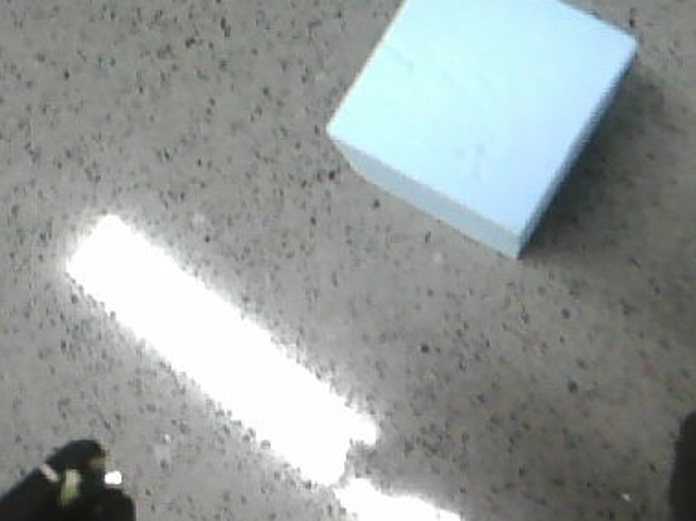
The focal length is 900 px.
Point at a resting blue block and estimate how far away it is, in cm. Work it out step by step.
Pixel: (468, 115)
Opposite edges: (381, 42), (579, 152)
Size in the image = √((579 − 381)² + (152 − 42)²) = 227 px
Physical size ≈ 5.8 cm
Depth = focal length × physical size ÷ size in the image = 900 × 5.8 ÷ 227 = 23.0 cm
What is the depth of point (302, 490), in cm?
28.7
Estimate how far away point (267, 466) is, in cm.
28.9
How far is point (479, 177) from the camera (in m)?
0.230
